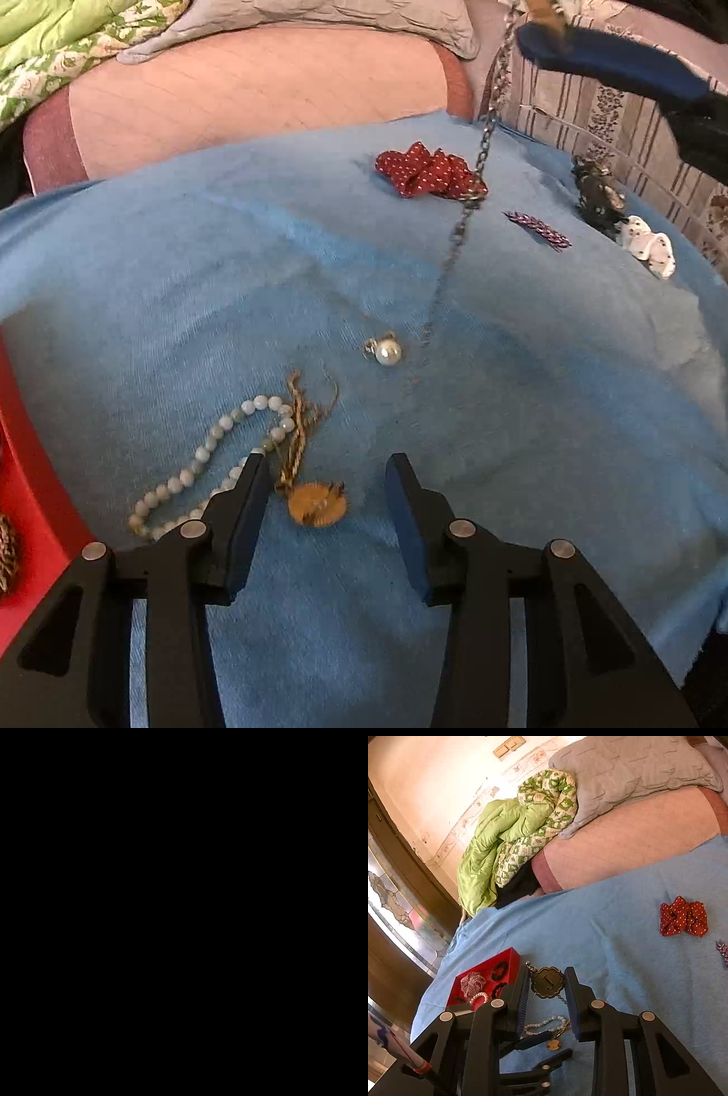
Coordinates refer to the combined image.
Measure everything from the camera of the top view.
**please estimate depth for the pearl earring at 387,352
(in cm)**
about 15.0 cm

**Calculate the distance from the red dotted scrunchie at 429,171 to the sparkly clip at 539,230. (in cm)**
about 10.6 cm

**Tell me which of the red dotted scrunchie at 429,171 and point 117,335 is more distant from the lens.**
the red dotted scrunchie at 429,171

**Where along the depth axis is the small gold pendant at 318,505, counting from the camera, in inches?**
about 4.1 in

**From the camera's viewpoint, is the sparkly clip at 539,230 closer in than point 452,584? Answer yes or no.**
no

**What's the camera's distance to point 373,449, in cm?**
about 12.5 cm

